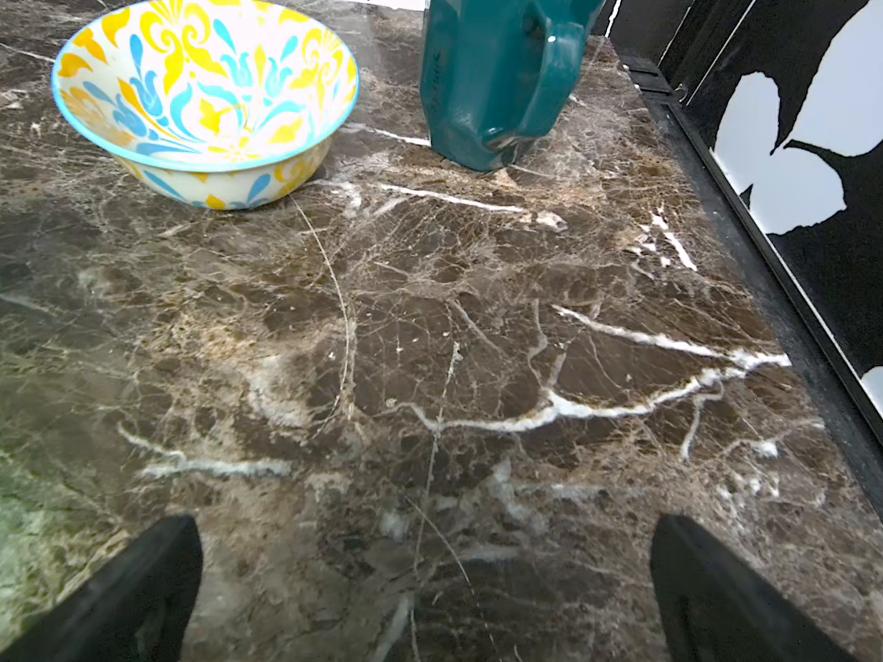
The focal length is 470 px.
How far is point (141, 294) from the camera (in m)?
0.191
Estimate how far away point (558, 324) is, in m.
0.213
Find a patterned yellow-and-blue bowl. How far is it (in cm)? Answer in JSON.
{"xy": [206, 99], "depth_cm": 24.4}
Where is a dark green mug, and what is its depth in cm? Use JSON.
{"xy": [502, 42], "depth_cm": 20.0}
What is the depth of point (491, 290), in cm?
21.9
